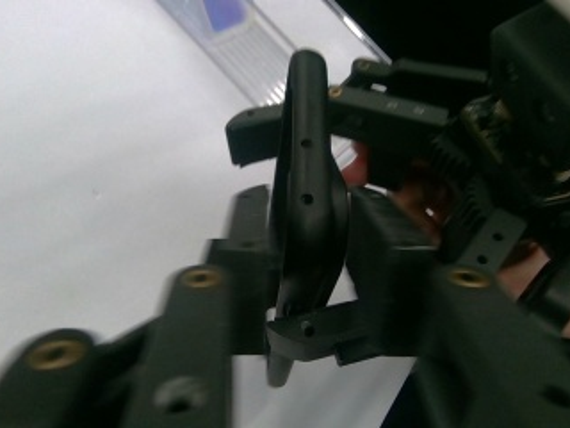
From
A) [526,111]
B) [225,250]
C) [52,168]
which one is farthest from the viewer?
[52,168]

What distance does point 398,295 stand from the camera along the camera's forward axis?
79mm

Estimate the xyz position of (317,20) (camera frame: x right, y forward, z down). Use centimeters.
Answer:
(4.0, 47.1, -23.5)

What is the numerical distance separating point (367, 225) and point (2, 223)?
22.4cm

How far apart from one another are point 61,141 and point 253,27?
0.24 metres

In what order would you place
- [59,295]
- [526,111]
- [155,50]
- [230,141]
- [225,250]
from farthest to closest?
1. [155,50]
2. [59,295]
3. [230,141]
4. [526,111]
5. [225,250]

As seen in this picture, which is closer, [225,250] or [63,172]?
[225,250]

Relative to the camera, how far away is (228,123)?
0.15 metres

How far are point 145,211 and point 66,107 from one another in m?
0.10

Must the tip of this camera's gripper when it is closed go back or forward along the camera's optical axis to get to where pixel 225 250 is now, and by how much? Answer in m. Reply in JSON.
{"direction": "back", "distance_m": 0.033}

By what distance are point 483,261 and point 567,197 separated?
0.04m

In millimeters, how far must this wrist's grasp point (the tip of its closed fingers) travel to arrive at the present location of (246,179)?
208

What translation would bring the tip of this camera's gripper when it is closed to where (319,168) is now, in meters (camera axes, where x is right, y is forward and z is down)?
(0.004, -0.010, -0.014)

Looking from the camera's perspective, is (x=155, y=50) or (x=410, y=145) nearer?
(x=410, y=145)

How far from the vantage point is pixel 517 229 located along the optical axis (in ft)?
0.41

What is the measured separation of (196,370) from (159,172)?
25.0 cm

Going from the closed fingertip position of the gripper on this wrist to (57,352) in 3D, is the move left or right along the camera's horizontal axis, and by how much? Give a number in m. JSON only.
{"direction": "left", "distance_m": 0.039}

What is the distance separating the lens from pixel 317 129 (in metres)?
0.11

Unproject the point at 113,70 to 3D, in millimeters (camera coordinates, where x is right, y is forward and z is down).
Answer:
(-137, 301, -114)

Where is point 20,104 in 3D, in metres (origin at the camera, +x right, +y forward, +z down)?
(-0.180, 0.254, -0.075)

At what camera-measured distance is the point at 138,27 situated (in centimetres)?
33.3

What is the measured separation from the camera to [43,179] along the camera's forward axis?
0.24 meters

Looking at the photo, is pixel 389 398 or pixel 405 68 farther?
pixel 389 398

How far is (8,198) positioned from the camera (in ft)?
0.74

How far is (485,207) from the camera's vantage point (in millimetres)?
131

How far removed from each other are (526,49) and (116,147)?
0.812 feet

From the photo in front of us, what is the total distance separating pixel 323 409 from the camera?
260 millimetres
